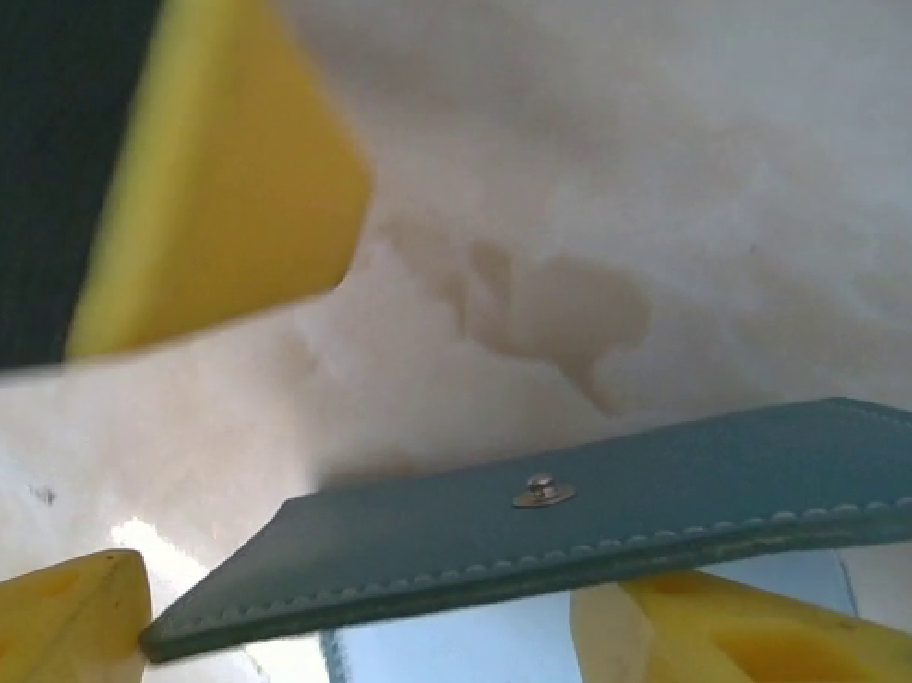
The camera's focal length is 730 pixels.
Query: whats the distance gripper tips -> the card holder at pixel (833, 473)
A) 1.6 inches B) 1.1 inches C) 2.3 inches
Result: C
